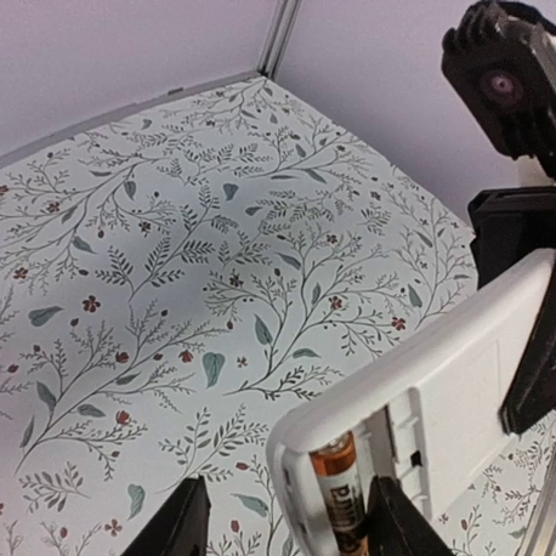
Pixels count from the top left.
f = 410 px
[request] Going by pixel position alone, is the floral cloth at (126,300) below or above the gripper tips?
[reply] above
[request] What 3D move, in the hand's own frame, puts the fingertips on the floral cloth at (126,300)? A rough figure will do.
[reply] left 15 cm, down 8 cm, forward 26 cm
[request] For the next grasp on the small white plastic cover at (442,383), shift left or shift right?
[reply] right
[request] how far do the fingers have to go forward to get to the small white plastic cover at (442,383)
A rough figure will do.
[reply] 1 cm
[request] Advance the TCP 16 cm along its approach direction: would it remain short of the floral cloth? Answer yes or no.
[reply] yes
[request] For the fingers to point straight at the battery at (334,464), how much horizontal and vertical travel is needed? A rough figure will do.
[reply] right 1 cm, up 2 cm
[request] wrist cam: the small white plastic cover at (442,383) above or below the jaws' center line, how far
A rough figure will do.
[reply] up 3 cm
